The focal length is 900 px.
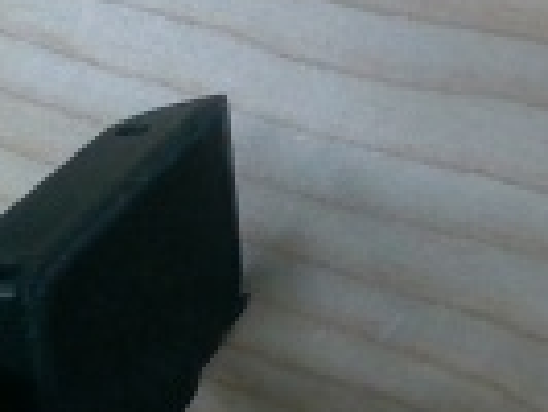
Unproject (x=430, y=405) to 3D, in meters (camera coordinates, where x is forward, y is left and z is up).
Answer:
(0.096, -0.017, -0.021)

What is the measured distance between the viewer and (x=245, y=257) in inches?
4.26

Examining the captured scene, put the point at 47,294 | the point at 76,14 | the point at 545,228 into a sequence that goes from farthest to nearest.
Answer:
the point at 76,14 > the point at 545,228 > the point at 47,294

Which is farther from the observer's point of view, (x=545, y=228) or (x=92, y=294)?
(x=545, y=228)

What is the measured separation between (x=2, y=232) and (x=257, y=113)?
48 millimetres

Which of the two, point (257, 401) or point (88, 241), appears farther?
point (257, 401)

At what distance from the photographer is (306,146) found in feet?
0.365

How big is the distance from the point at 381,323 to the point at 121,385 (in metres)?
0.034

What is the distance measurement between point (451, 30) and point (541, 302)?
3.7cm

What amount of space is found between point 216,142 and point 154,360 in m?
0.021

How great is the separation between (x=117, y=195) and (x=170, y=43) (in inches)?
2.01

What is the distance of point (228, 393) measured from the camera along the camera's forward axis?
102 mm

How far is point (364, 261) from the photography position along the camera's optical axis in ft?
0.341

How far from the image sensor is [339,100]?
0.112m

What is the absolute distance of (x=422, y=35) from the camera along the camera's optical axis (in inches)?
4.45

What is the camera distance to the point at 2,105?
0.124 meters

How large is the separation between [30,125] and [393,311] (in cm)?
5.2

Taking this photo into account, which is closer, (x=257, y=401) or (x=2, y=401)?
(x=2, y=401)

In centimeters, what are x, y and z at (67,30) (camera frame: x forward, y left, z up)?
(12.6, 2.6, 2.3)

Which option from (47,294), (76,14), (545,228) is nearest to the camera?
(47,294)

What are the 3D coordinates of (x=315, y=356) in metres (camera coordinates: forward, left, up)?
(0.101, -0.005, -0.016)

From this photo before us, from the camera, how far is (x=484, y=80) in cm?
10.9

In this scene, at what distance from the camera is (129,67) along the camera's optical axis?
0.122 m
